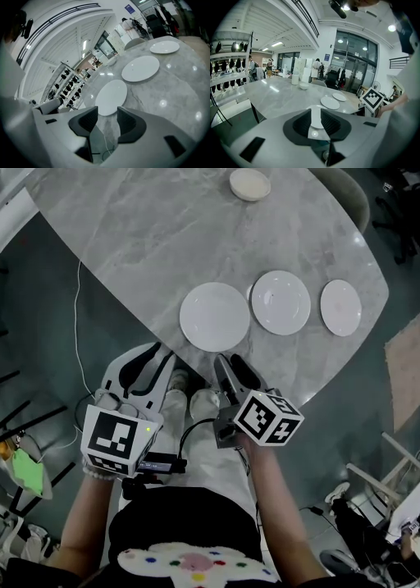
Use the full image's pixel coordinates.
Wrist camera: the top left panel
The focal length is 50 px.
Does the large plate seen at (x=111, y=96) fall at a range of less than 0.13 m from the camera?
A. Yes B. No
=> B. No
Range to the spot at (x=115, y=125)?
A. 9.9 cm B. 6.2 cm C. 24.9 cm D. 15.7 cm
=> A. 9.9 cm
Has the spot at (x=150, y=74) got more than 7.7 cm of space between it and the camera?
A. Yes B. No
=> A. Yes
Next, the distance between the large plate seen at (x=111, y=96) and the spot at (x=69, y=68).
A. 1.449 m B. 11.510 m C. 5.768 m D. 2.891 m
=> A. 1.449 m
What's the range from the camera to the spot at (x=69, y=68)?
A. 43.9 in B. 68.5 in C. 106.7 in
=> A. 43.9 in
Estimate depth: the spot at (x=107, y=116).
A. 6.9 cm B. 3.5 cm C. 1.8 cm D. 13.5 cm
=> D. 13.5 cm
